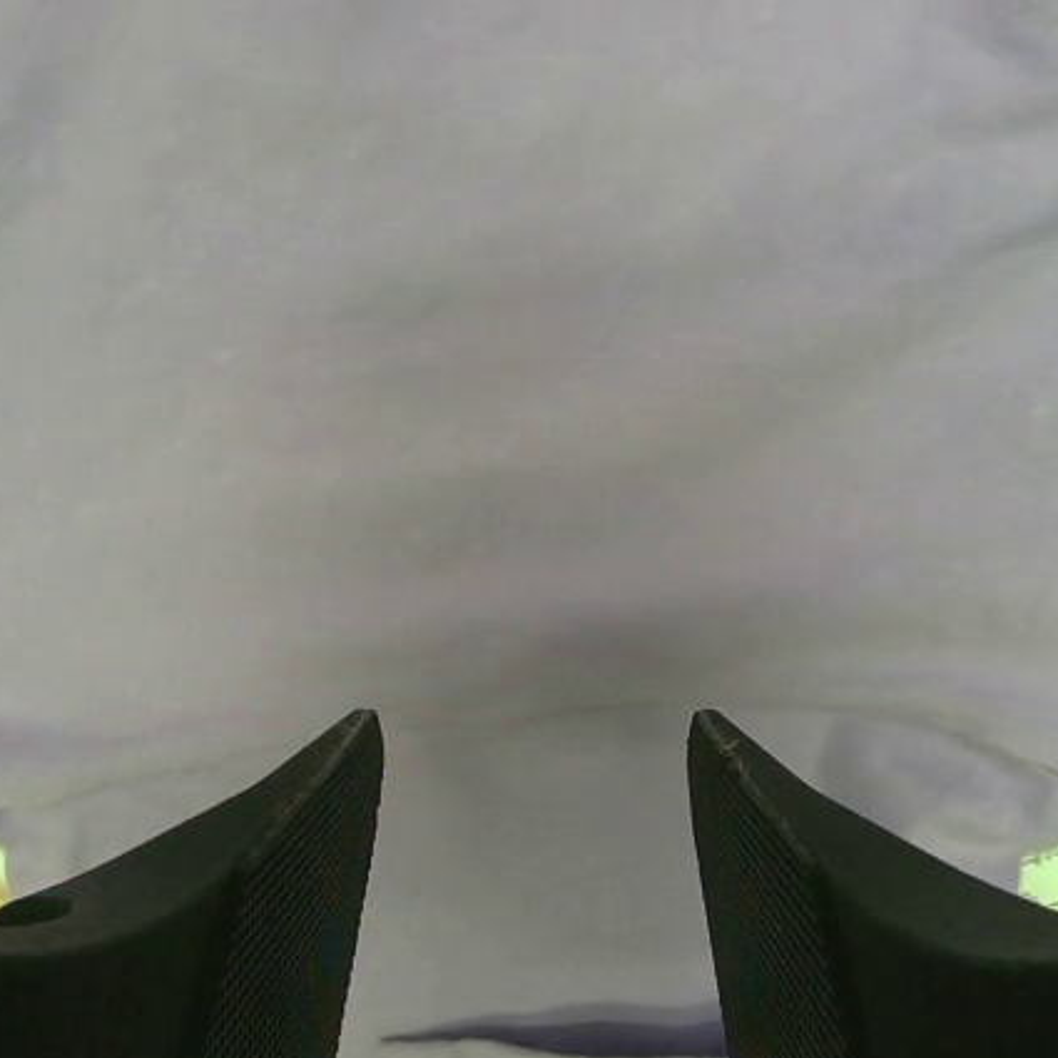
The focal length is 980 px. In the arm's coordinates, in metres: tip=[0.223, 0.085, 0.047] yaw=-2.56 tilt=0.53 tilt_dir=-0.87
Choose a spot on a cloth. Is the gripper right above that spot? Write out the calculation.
Cloth: at (521, 379)
Where the gripper would land: (549, 644)
Gap right in the image ~ -0.005 m
Gap up in the image ~ 0.049 m
Image right, in the arm's axes = (cos(yaw), sin(yaw)) = (cos(-2.56), sin(-2.56)) = (-0.836, -0.549)
Image up, in the arm's axes = (-sin(yaw), cos(yaw)) = (0.549, -0.836)
Move = gap right * image right + gap up * image up = -0.005 * (-0.836, -0.549) + 0.049 * (0.549, -0.836) = (0.031, -0.038) m
Target = tip + move = (0.223, 0.085) + (0.031, -0.038) = (0.254, 0.047) m
Length of the move = sqrt(0.031**2 + (-0.038)**2) = 0.049 m
Lined up (within 0.02 m)? 0.049 >= 0.02, so no
